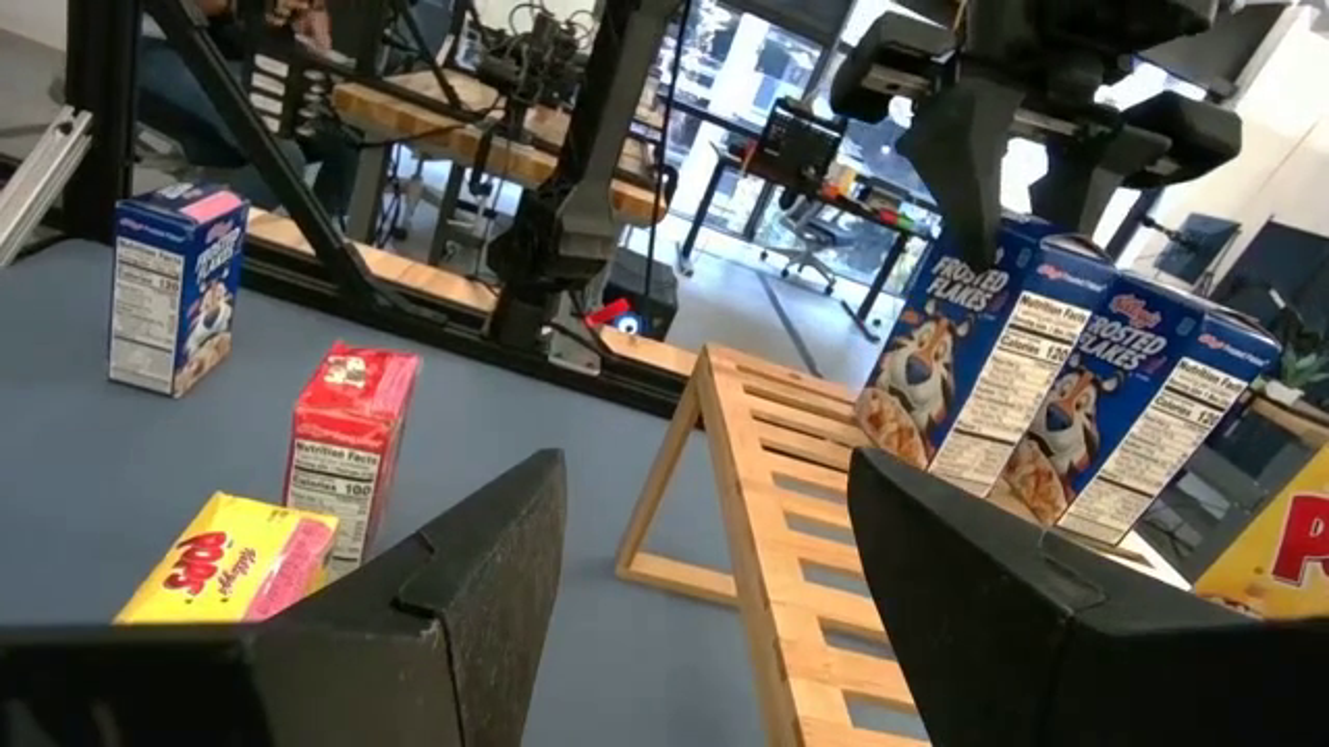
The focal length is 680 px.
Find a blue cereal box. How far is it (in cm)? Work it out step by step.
Pixel: (181, 220)
Edges: (162, 392), (185, 183)
Apparent size = √((185 − 162)² + (392 − 183)²) = 210 px
Real size ≈ 13.2 cm
Distance from the camera = focal length × real size / apparent size = 680 × 13.2 / 210 = 42.7 cm
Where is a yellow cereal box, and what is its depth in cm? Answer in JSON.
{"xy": [237, 571], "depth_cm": 20.1}
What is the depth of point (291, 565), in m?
0.213
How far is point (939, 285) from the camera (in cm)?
31.9
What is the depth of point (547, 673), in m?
0.361
